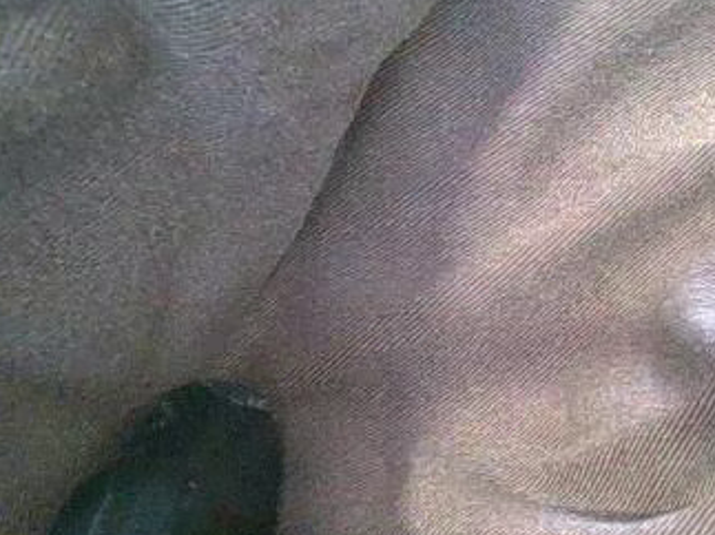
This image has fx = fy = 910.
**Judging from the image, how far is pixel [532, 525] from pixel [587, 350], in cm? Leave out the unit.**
1.8

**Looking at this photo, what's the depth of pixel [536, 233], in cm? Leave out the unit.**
9.1

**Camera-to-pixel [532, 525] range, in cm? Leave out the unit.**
7.9

